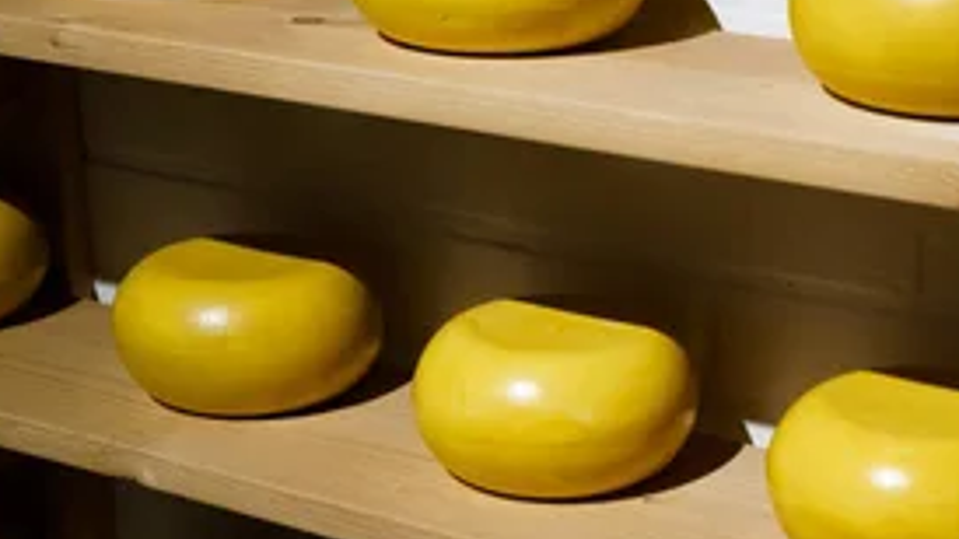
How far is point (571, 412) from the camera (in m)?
1.241
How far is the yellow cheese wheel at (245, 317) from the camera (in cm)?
135.6
